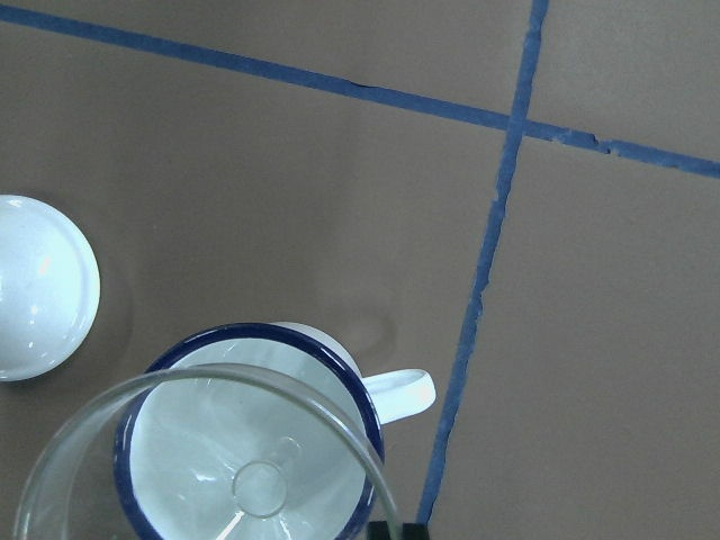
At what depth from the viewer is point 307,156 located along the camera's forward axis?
1.020 feet

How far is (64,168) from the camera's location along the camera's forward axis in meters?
0.312

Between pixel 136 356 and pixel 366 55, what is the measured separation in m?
0.225

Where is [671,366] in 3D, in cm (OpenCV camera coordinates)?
(18.4, 5.6, 30.8)

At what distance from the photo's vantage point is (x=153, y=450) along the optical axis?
0.218 metres

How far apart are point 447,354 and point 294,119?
167 millimetres

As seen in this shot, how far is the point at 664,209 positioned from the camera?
309 mm

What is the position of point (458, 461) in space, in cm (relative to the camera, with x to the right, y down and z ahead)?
(5.8, 11.2, 30.9)

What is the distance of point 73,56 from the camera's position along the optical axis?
0.313 m

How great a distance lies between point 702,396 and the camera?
0.308 metres

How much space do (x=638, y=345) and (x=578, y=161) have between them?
11.5cm

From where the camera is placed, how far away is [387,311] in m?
0.310

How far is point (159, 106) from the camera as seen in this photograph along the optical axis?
312 mm

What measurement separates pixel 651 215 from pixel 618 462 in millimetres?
148

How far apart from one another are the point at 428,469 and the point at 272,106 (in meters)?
0.235

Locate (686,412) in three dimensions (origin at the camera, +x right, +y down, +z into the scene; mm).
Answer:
(193, 83, 308)

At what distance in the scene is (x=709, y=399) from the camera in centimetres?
30.8

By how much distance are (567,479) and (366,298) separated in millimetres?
160
